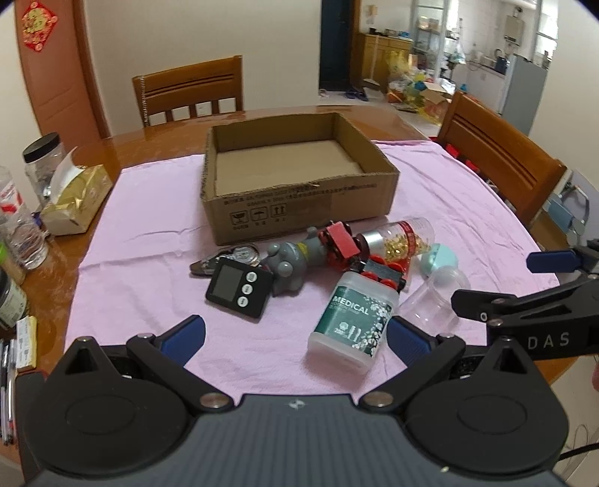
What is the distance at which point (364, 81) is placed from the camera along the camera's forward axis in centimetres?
328.5

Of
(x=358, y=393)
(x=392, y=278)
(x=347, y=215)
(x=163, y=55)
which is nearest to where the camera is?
(x=358, y=393)

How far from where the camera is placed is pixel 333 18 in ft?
9.587

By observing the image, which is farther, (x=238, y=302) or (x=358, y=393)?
(x=238, y=302)

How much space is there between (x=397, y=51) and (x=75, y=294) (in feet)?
13.982

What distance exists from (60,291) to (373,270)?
0.424 meters

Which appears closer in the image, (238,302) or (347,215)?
(238,302)

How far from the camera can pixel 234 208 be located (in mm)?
316

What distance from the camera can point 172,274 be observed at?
0.323 meters

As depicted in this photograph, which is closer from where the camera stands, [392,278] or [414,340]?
[414,340]

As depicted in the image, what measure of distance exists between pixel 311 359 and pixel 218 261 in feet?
0.485

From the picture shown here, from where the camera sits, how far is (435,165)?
1.658 ft

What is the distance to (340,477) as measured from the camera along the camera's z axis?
0.121 ft

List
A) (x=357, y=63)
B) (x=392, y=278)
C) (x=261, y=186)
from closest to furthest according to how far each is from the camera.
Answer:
(x=392, y=278) → (x=261, y=186) → (x=357, y=63)

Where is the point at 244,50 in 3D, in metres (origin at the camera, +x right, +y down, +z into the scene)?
(-0.386, -1.511, 1.669)

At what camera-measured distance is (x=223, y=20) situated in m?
1.447

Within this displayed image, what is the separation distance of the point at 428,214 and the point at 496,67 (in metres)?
4.890

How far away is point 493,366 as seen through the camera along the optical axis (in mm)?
64

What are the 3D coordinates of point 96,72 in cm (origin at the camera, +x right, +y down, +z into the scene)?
(-156.8, -140.6, 141.0)

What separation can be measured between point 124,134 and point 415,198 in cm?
76.4

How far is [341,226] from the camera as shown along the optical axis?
29.7cm

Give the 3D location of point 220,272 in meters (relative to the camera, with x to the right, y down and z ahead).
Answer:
(-0.085, 0.022, 0.304)

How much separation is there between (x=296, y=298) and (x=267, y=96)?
2.154m
